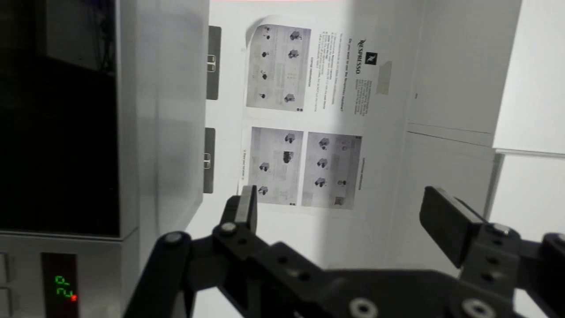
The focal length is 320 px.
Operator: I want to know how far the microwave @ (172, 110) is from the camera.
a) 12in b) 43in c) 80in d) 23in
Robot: a)
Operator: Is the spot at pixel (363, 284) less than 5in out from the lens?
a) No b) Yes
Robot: b)
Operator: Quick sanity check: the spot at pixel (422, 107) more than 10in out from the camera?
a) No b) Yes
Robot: b)
